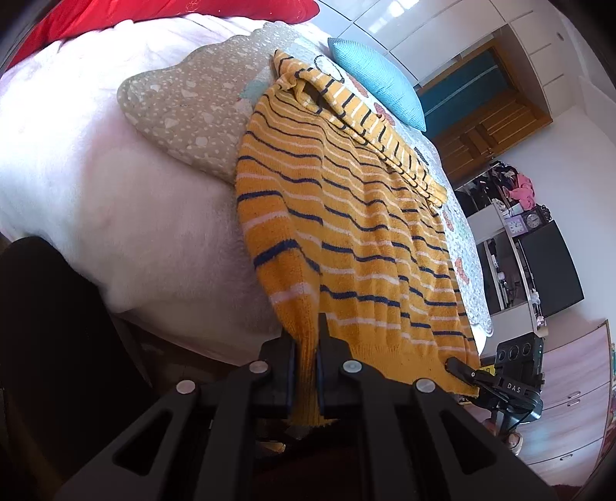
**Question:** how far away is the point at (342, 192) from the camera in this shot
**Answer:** roughly 0.217 m

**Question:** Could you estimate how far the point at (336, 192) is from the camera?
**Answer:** roughly 0.210 m

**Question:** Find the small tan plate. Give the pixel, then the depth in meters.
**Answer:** small tan plate not found

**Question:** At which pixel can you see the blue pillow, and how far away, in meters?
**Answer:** (377, 77), 0.542 m

